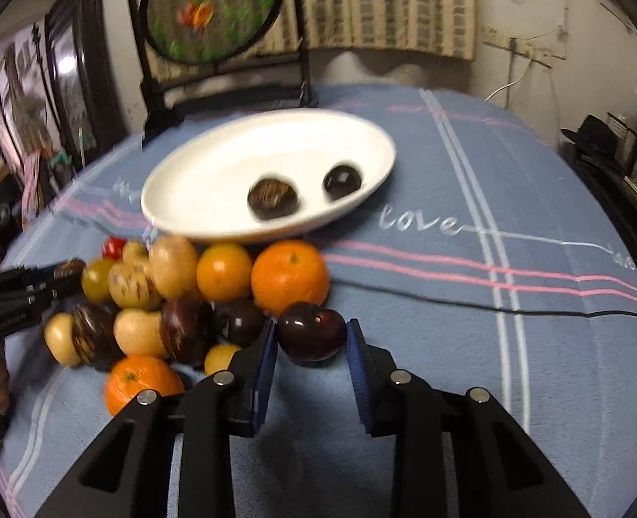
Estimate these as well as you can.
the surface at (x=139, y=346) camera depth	11.6 centimeters
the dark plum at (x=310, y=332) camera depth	11.3 centimeters
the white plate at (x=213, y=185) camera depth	26.1 centimeters
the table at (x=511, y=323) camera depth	12.6 centimeters
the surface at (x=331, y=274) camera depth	17.3 centimeters
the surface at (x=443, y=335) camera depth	13.2 centimeters
